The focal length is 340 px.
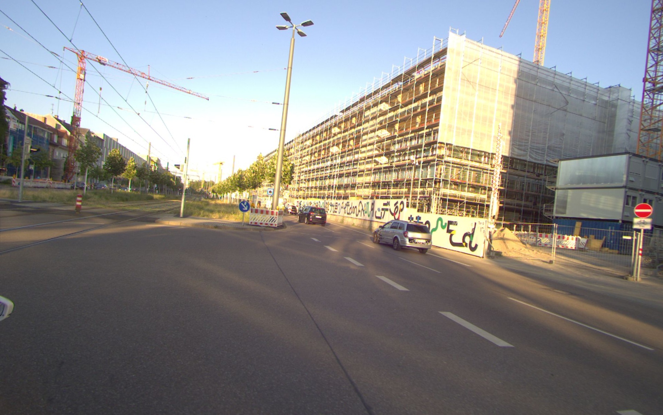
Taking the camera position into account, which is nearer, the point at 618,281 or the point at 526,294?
the point at 526,294

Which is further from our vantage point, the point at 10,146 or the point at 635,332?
the point at 10,146

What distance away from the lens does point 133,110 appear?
1948 cm

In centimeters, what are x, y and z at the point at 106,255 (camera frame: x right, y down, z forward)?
(-476, 77, 717)

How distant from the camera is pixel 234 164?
68592mm

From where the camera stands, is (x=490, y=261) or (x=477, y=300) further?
(x=490, y=261)

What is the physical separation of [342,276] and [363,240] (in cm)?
1279

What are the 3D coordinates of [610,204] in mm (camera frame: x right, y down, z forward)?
(24548, -1013, 30167)

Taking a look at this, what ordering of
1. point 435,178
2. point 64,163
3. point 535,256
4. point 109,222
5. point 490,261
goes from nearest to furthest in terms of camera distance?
point 109,222 < point 490,261 < point 535,256 < point 435,178 < point 64,163

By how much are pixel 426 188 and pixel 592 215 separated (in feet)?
53.4

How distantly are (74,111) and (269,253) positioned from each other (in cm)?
7813

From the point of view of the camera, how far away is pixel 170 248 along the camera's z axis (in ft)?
29.5

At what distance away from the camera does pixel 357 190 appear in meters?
59.8

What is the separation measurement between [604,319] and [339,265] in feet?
20.7

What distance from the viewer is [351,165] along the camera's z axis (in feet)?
195

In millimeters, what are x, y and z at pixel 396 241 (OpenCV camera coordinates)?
(3215, 1216, 17138)

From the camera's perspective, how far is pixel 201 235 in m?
12.9

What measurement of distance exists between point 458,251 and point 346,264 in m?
12.5

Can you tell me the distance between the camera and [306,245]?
45.8 feet

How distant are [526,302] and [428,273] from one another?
9.83ft

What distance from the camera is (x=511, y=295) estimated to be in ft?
28.5

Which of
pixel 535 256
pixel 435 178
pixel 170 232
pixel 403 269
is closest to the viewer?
pixel 403 269

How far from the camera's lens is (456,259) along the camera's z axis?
1659cm
